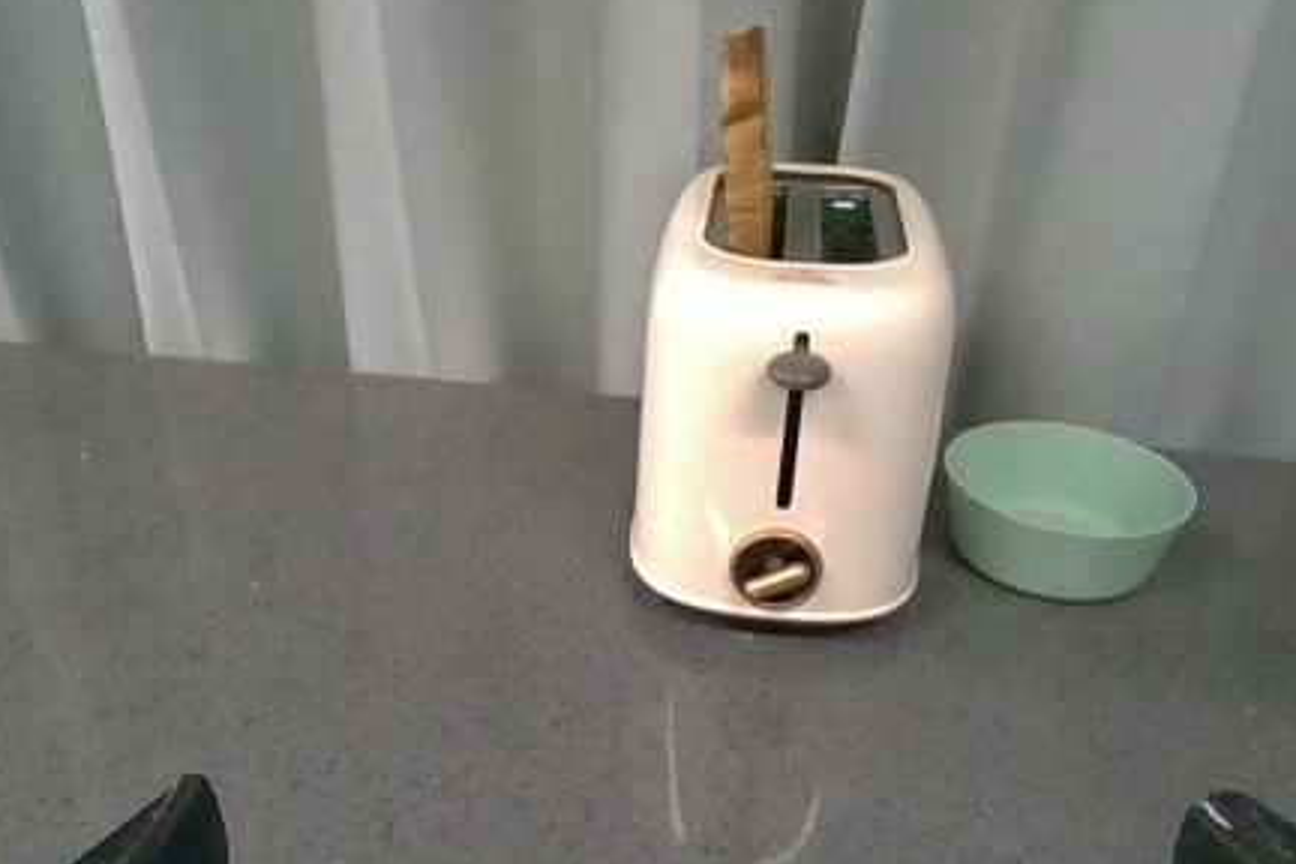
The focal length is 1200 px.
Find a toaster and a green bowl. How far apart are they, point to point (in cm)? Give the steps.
Toaster: at (802, 361), depth ≈ 45.5 cm
Green bowl: at (1042, 541), depth ≈ 55.6 cm
Difference across the image ≈ 14.6 cm
Depth difference = 55.6 − 45.5 = 10.1 cm
Straight-line distance = √(difference across the image² + depth difference²) = √(14.6² + 10.1²) = 17.8 cm
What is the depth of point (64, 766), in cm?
47.0
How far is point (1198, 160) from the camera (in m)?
0.619
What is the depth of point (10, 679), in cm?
51.8
